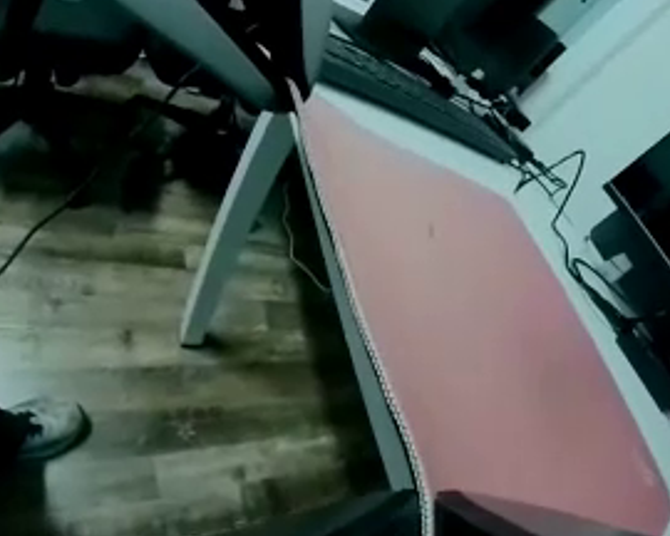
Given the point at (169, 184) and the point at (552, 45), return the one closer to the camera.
point at (552, 45)
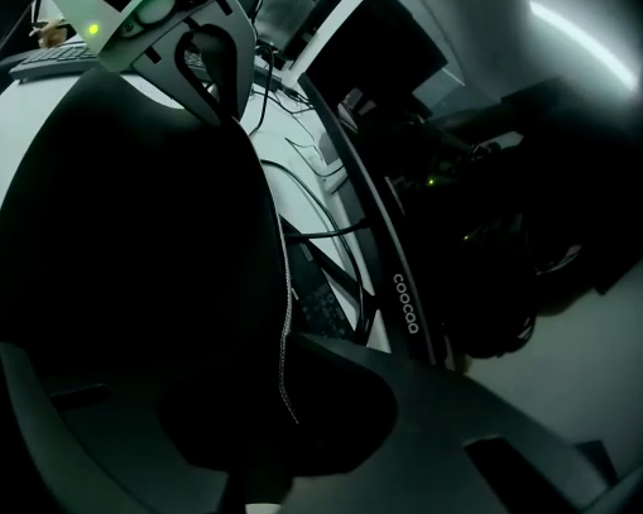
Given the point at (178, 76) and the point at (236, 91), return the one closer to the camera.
point at (178, 76)
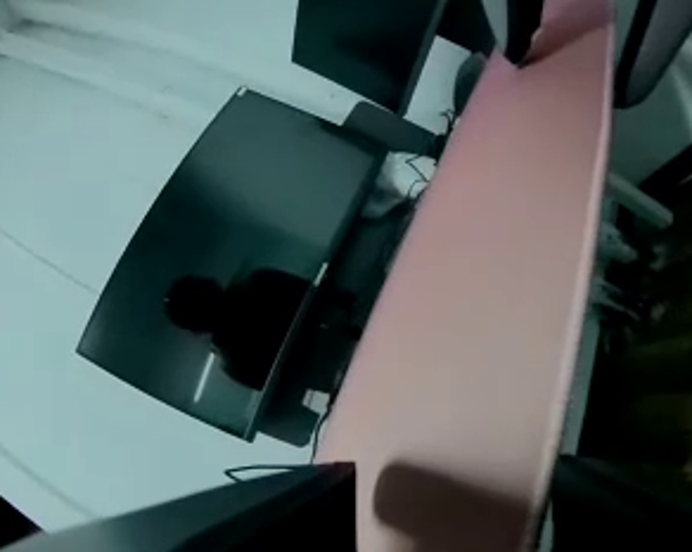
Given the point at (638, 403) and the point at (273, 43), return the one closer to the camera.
point at (638, 403)
